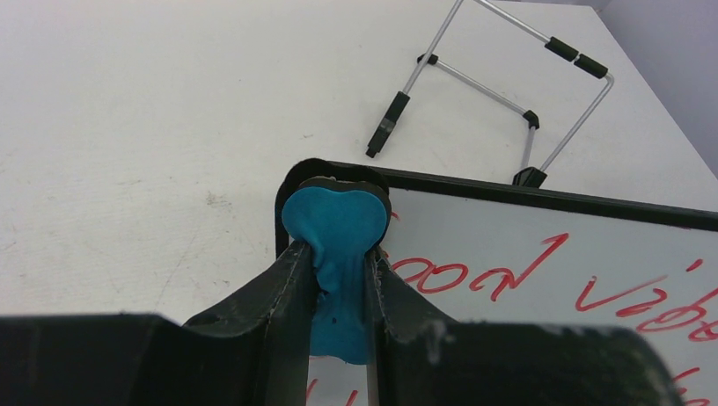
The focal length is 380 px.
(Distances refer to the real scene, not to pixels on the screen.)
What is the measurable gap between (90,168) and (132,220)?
55mm

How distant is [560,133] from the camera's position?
45.5 centimetres

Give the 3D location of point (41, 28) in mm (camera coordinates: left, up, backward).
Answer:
(280, 154, -328)

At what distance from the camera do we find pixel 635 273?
0.137m

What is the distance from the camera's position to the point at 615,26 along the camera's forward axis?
63.5cm

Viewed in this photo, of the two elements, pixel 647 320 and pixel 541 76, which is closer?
pixel 647 320

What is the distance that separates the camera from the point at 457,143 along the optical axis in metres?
0.402

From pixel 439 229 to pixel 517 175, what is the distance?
0.950 feet

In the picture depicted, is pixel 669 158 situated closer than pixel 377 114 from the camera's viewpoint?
No

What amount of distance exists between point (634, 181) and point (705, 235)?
391 mm

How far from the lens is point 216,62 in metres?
0.363

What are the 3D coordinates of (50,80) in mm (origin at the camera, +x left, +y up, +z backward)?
(256, 102, -309)

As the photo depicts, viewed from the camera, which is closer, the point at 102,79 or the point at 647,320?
the point at 647,320

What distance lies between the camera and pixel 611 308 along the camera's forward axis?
0.145 metres

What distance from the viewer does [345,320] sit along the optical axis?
139 millimetres

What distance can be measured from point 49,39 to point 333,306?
36.9 centimetres

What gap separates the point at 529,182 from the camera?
0.367 m

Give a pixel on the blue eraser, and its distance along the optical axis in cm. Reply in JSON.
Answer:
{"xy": [336, 220], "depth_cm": 12.5}
